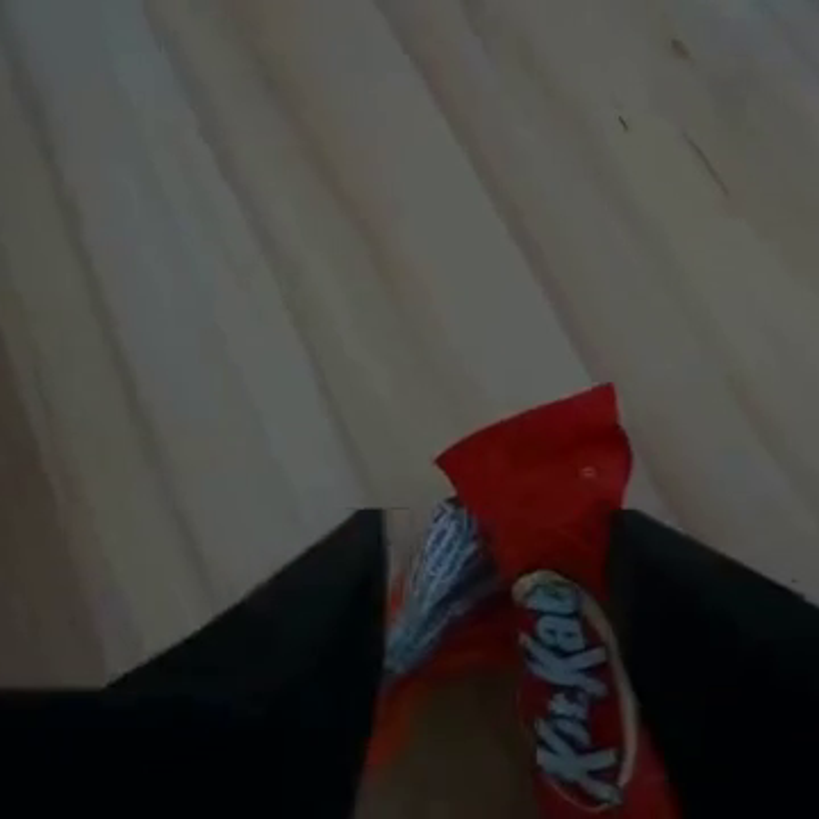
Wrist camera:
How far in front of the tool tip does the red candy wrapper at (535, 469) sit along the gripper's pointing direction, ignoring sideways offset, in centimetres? 0.7
